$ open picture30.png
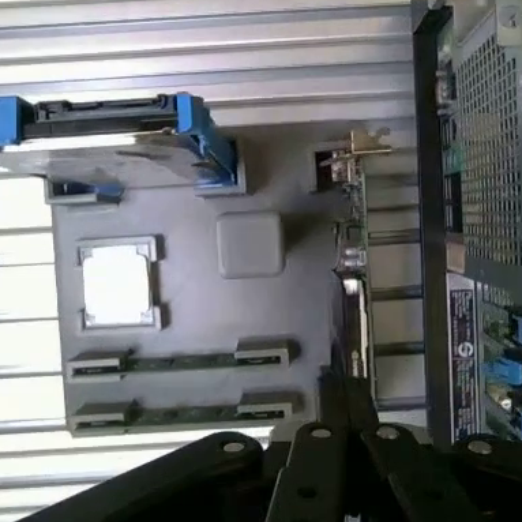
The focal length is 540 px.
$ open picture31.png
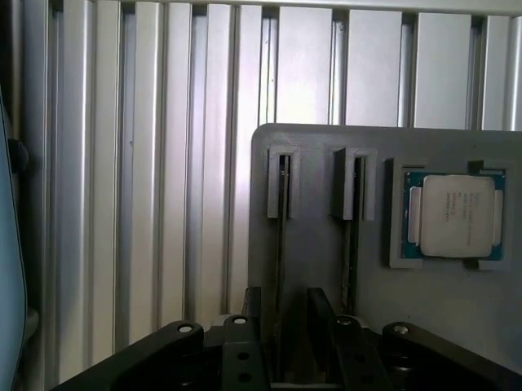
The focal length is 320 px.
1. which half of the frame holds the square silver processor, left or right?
right
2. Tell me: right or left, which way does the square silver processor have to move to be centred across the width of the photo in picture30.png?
right
